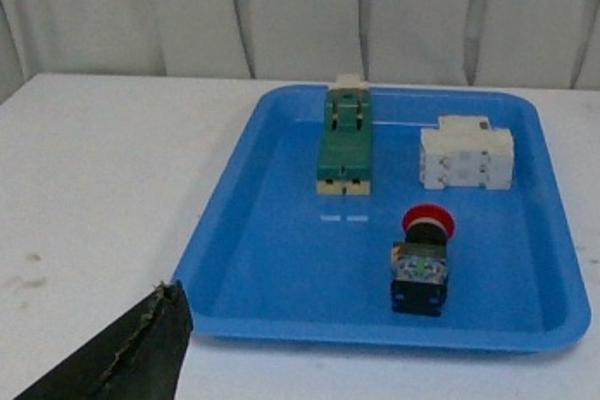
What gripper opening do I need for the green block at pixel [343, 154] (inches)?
1.7
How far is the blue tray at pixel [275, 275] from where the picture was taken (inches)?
19.1
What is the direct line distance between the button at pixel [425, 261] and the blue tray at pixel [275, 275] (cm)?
11.0
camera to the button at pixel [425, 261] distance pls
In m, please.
0.454
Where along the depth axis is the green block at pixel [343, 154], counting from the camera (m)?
0.572
